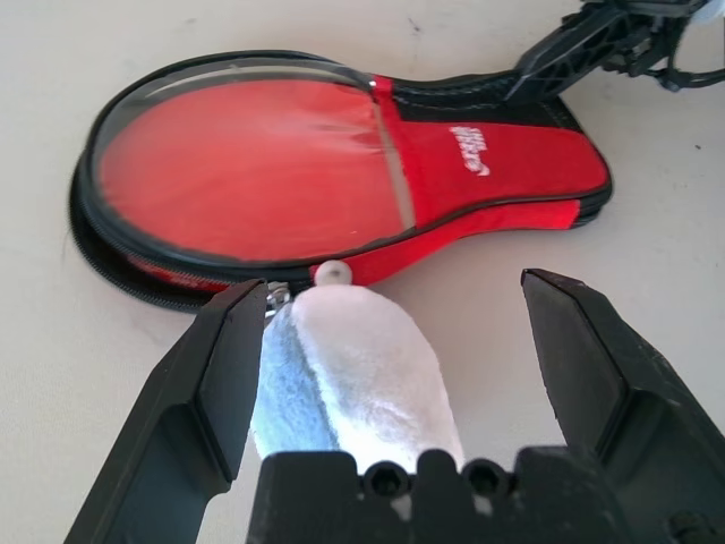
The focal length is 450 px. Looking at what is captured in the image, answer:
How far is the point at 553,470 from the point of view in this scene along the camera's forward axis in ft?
0.200

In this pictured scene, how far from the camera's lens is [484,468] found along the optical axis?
6.3 centimetres

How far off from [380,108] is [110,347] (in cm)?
19.0

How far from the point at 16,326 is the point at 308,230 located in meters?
0.130

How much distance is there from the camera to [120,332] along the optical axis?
0.636 feet

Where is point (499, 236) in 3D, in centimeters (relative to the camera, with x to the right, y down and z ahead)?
(7.4, -2.0, 24.5)

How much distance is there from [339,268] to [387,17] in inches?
9.90

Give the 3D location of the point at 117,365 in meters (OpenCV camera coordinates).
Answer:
(-0.103, 0.038, 0.187)

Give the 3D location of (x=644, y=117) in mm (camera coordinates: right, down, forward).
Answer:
(197, -109, 312)

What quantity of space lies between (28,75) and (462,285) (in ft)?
0.924

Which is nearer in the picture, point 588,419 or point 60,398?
point 588,419

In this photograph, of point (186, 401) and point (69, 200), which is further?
point (69, 200)

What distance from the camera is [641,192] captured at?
0.898 ft

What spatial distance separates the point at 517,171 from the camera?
0.797 ft

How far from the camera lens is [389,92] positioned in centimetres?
27.1

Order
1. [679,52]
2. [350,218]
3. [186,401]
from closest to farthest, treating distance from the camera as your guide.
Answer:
[186,401] → [350,218] → [679,52]

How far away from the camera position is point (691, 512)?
0.217ft

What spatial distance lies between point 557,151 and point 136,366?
244mm

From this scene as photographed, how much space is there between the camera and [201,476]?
8.3 cm

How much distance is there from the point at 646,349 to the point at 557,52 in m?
0.229

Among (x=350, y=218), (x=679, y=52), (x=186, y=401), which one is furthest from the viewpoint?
(x=679, y=52)

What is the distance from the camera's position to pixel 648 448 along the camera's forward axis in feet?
0.244
